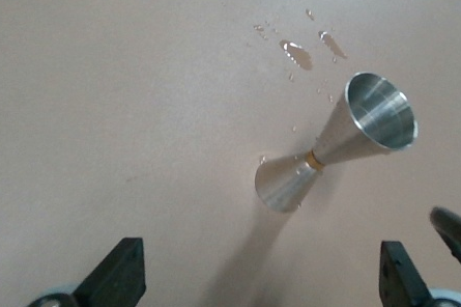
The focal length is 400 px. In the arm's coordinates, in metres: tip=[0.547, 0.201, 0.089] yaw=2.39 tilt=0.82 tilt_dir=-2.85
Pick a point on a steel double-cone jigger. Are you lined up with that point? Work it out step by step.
Steel double-cone jigger: at (336, 141)
Where the gripper would land if it went straight down: (195, 297)
Error right in the image ~ 0.044 m
Error up in the image ~ 0.069 m
Image right, in the arm's axes = (cos(yaw), sin(yaw)) = (cos(2.39), sin(2.39)) = (-0.731, 0.683)
Image up, in the arm's axes = (-sin(yaw), cos(yaw)) = (-0.683, -0.731)
Move = error right * image right + error up * image up = 0.044 * (-0.731, 0.683) + 0.069 * (-0.683, -0.731) = (-0.079, -0.020) m
Goal = tip + move = (0.547, 0.201) + (-0.079, -0.020) = (0.468, 0.181) m
Distance to move = sqrt((-0.079)**2 + (-0.020)**2) = 0.081 m
Lined up (within 0.02 m)? 0.081 >= 0.02, so no
